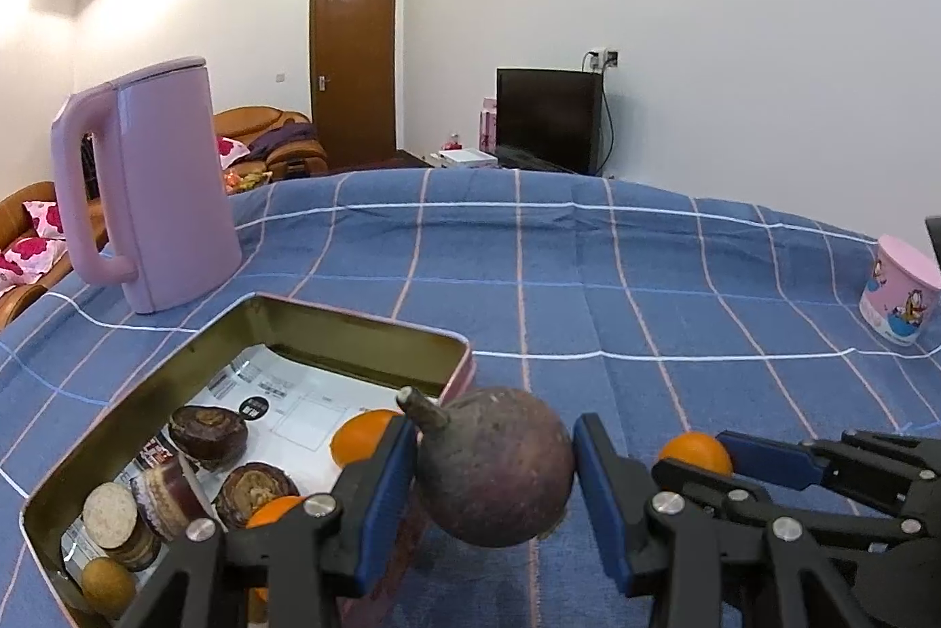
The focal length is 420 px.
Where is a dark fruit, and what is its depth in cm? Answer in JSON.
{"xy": [496, 454], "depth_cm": 10.0}
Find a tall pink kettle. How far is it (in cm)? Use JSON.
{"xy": [175, 245], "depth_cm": 27.8}
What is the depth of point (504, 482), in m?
0.098
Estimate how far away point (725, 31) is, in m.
0.918
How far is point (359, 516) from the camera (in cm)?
7.5
